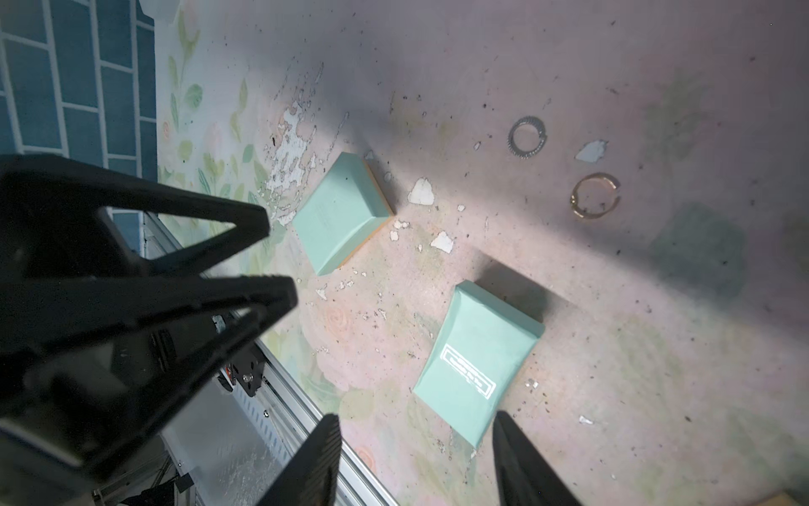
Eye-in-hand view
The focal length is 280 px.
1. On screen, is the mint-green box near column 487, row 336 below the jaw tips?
No
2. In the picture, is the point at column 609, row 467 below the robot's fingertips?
Yes
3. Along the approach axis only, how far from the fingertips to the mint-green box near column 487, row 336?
0.061 m
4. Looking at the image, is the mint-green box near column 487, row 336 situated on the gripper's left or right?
Right
